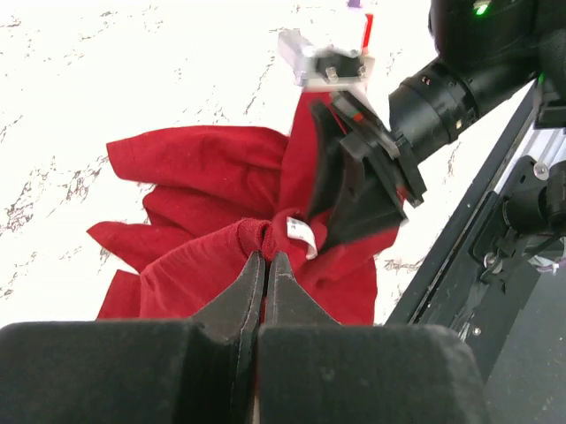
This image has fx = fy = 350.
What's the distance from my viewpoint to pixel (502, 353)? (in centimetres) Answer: The depth is 46.2 cm.
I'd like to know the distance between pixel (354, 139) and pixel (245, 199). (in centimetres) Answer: roughly 19.5 cm
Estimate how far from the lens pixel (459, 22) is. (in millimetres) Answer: 190 mm, roughly.
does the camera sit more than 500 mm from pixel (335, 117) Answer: No
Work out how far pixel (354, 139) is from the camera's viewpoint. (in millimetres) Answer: The depth is 224 mm.
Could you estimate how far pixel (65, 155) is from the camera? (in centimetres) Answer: Approximately 37.2 cm.
